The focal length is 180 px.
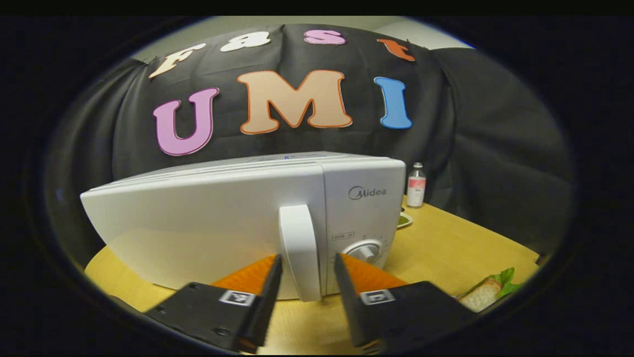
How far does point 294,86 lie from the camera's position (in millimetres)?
494

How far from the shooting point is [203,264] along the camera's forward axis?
0.13 meters

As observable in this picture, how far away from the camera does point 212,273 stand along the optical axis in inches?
5.24

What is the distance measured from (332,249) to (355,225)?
0.109ft

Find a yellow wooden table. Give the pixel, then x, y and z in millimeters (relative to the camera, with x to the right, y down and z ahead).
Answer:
(441, 252), at (269, 171, 274)

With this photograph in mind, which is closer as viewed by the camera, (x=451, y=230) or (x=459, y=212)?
(x=451, y=230)

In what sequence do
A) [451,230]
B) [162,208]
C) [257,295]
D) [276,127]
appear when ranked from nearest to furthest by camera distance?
[257,295]
[162,208]
[451,230]
[276,127]

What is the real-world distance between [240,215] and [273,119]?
1.511 ft

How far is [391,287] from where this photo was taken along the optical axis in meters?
0.07

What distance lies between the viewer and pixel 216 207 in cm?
11.7

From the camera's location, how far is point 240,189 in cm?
11.8

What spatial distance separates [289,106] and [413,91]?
472 millimetres

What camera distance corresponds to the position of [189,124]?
1.496ft

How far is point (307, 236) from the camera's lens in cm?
11.3

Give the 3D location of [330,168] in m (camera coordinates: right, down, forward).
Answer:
(0.010, -0.009, 0.129)

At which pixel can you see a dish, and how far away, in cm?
(403, 220), 43.7 cm

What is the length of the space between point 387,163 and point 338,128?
0.45 metres

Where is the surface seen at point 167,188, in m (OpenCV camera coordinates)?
(-0.120, 0.006, 0.104)
